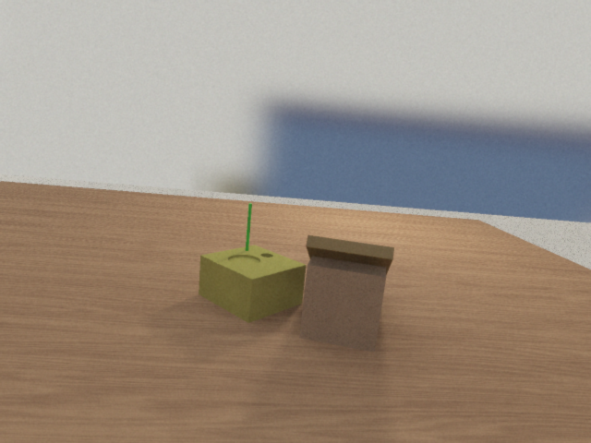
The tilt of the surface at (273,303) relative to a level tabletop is 90 degrees.
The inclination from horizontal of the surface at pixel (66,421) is 0 degrees.
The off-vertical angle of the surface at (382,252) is 30 degrees.
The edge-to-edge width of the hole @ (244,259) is 42 mm.
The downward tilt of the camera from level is 13 degrees.
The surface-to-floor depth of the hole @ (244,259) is 4 mm.
